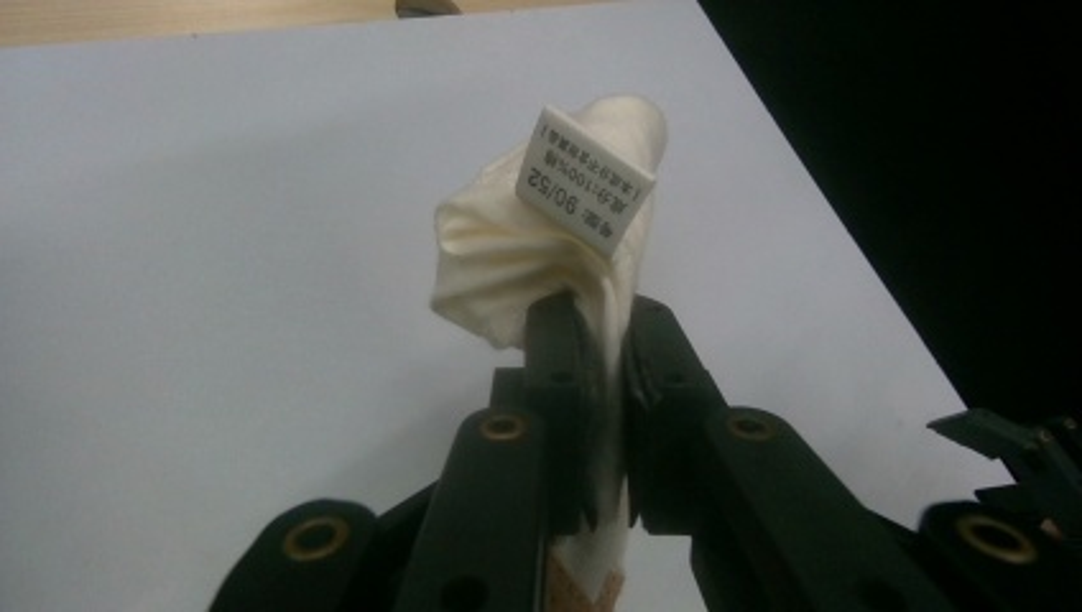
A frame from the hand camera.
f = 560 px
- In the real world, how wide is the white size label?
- Roughly 22 millimetres.
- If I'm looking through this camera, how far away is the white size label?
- 93 millimetres or so.
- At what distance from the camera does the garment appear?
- About 106 millimetres.
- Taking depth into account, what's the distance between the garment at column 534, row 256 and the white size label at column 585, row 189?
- Estimated: 18 millimetres.
